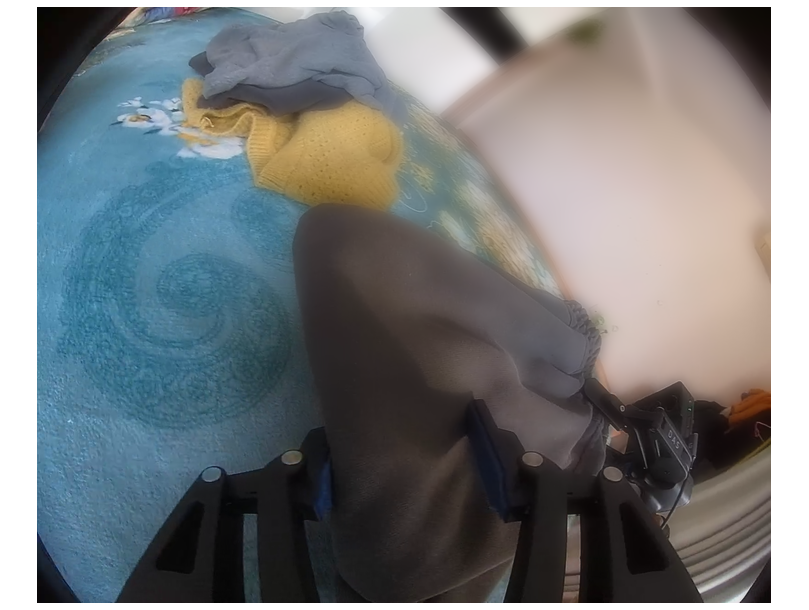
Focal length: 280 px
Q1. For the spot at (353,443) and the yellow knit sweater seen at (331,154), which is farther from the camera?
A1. the yellow knit sweater seen at (331,154)

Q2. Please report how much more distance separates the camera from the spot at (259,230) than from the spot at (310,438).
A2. roughly 8.1 centimeters

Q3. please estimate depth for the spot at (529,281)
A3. roughly 59.2 centimeters

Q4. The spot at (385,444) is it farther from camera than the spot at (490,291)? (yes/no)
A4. no

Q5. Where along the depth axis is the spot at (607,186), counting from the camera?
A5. roughly 161.8 centimeters

